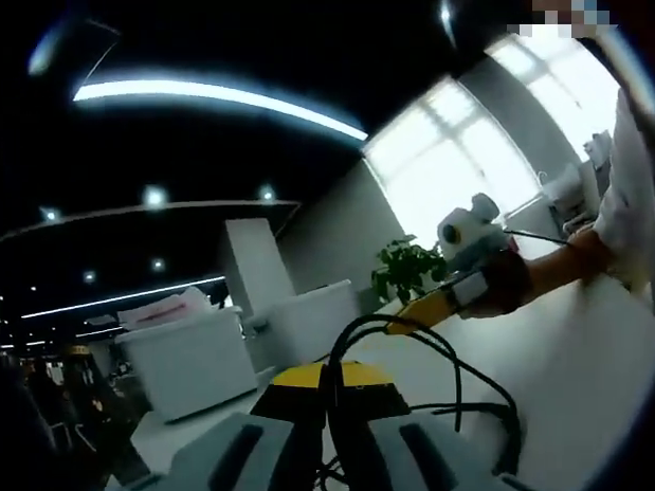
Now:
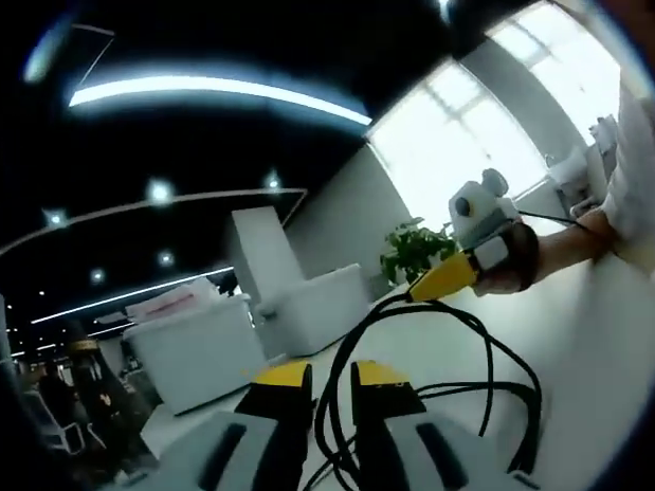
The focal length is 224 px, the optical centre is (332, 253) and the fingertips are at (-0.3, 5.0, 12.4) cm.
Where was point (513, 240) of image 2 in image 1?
[495, 272]
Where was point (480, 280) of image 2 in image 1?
[461, 311]
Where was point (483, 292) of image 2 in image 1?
[467, 316]
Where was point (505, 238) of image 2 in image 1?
[485, 273]
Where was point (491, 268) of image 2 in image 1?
[469, 303]
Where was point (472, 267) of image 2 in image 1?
[449, 303]
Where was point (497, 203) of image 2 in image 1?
[484, 231]
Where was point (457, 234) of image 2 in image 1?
[445, 257]
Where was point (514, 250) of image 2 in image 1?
[495, 282]
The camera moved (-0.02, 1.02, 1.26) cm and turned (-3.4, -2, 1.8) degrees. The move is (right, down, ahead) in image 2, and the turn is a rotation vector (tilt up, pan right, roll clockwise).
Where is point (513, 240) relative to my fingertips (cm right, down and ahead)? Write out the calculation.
Same point in image 1: (495, 272)
Lens distortion: large, but it has little effect on this depth
Without the rotation = (495, 272) rotated by (3.4, 2, -1.8) degrees = (507, 254)
Disparity in y = 254 − 240 = 14 px
Pixels from centre = 254 − 253 = 1 px
Depth = (focal length × move down − pixels from centre × move ahead) ÷ disparity = (224 × 1.02 − 1 × 1.26) ÷ 14 = (228.48 − 1.26) ÷ 14 = 227.22 ÷ 14 = 16.2 cm
Right of the camera ≈ 17.4 cm
Down from the camera ≈ -1.2 cm
From the fingertips = (right, down, depth) − fingertips = (17.4, -1.2, 16.2) − (-0.3, 5.0, 12.4) = (17.7, -6.2, 3.8) cm
Would closing now pinch that exact spot? no
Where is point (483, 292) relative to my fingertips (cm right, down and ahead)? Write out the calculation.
Same point in image 1: (467, 316)
Lens distortion: too large to triangulate
Depth ≈ 18.9 cm
Right of the camera ≈ 15.4 cm
Down from the camera ≈ 4.0 cm
From the fingertips = (right, down, depth) − fingertips = (15.4, 4.0, 18.9) − (-0.3, 5.0, 12.4) = (15.7, -1.0, 6.5) cm
Would closing now pinch that exact spot? no
